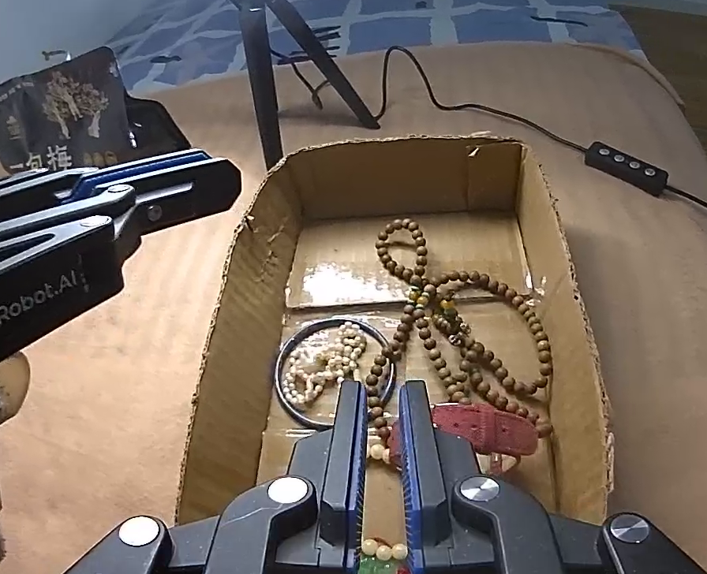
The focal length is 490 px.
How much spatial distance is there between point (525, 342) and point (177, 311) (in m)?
0.233

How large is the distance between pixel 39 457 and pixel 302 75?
462 mm

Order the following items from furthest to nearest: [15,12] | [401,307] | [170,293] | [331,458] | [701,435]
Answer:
[15,12] → [170,293] → [401,307] → [701,435] → [331,458]

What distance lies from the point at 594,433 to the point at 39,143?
535 millimetres

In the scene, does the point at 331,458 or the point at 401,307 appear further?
the point at 401,307

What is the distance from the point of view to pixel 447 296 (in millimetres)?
282

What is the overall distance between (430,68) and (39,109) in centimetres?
41.0

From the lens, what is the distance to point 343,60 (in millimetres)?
521

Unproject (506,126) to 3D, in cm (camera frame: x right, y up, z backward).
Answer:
(13.3, 14.0, -39.1)

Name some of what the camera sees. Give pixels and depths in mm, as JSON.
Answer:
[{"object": "cardboard box", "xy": [570, 303], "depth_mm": 212}]

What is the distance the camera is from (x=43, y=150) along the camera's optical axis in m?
0.419

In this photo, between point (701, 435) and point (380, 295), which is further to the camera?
point (380, 295)

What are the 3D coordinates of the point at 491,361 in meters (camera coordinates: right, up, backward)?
(0.073, -0.040, -0.251)

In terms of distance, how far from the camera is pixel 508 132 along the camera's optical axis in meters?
0.386

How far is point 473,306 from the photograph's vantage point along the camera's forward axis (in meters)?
0.280

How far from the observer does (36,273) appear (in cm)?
8.5

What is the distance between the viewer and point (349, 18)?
635 mm

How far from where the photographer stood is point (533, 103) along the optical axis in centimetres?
40.7
